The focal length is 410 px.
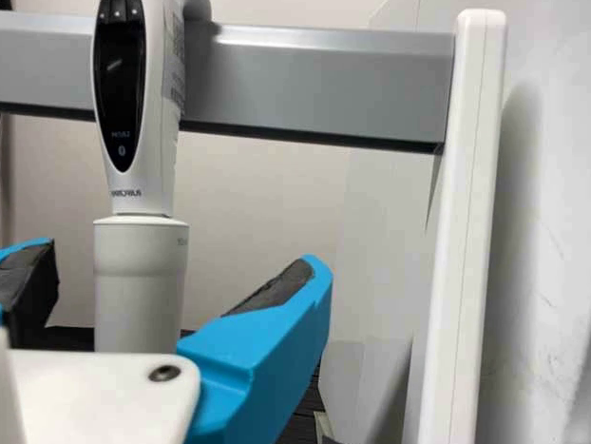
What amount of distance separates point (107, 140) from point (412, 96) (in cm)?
12.5

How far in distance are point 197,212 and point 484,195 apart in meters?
0.784

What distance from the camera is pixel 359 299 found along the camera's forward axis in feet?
1.286

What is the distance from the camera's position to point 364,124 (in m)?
0.180

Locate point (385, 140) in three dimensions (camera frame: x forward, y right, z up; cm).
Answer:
(18.0, 3.9, 3.6)

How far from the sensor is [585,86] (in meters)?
0.159

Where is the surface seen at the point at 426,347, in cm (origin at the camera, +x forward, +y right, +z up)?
(16.1, 5.0, -4.9)

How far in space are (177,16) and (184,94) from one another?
3.1 cm

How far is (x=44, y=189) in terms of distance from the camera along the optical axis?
935 millimetres

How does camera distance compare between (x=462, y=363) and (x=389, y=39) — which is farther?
(x=389, y=39)

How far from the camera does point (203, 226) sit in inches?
35.16

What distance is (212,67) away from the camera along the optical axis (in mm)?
191

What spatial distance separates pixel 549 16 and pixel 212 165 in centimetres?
75.3

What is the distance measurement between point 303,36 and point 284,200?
67.0 centimetres

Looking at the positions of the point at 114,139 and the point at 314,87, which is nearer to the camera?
the point at 114,139

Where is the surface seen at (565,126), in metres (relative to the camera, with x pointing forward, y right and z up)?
(0.167, 0.108, 0.038)

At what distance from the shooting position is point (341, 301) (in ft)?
1.502

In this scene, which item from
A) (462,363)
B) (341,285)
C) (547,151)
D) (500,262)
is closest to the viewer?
(462,363)

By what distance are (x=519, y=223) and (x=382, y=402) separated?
0.609 feet

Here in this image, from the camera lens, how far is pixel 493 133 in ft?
0.543

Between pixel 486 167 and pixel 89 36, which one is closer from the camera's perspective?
pixel 486 167

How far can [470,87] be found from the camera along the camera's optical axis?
0.555 ft

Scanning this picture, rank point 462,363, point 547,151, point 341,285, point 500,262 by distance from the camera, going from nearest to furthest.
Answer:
point 462,363 < point 547,151 < point 500,262 < point 341,285
